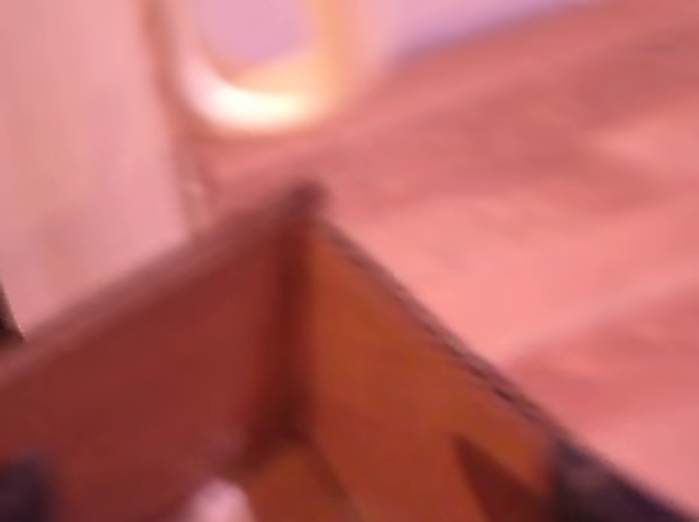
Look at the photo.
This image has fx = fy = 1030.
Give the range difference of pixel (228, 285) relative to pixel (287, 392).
-59 mm
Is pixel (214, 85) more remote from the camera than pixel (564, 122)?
no
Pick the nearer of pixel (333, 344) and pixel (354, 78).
pixel (333, 344)
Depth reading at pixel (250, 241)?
237 mm
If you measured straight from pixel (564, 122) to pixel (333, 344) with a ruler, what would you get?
271 mm
